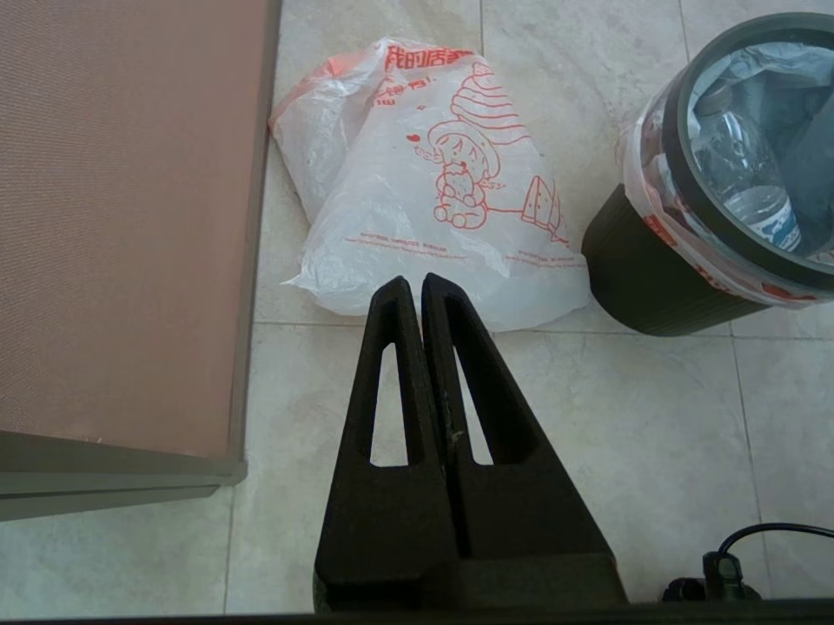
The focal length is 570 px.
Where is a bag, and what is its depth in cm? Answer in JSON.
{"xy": [414, 161], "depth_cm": 63.7}
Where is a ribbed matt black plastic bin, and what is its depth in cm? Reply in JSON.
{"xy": [653, 292], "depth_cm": 60.4}
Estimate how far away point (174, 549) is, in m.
0.629
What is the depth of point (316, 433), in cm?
66.9
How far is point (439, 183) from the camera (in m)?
0.636
